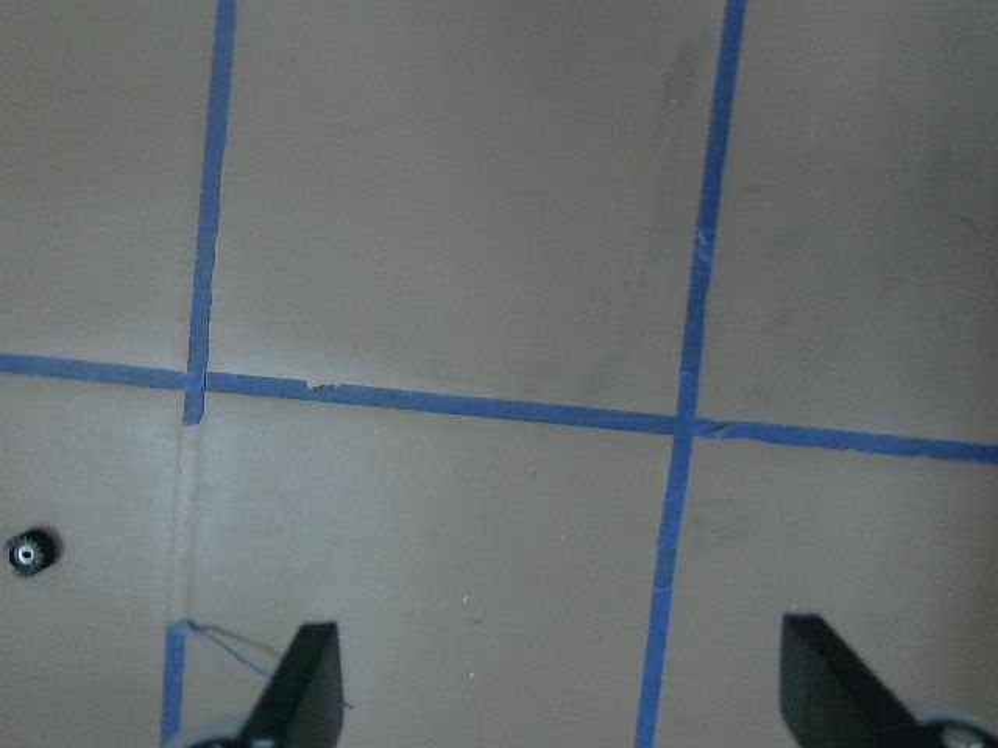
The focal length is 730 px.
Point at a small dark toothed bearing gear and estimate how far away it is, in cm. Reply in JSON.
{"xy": [33, 552], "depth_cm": 36.3}
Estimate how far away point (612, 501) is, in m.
0.369
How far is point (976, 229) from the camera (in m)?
0.359
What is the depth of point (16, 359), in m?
0.358
